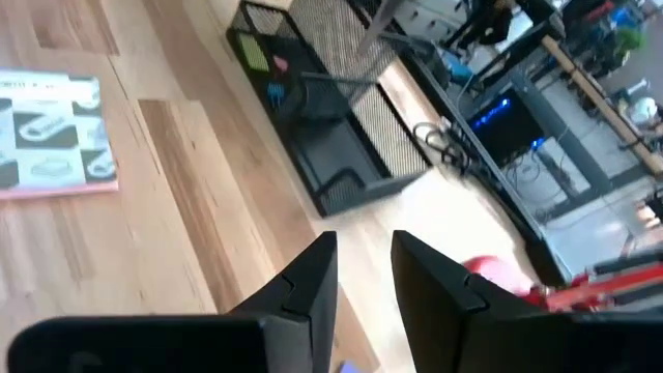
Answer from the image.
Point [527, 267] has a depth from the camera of 0.418 m.
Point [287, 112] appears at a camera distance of 0.292 m.
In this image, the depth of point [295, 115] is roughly 0.300 m.
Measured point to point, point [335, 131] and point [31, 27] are 0.230 m apart.
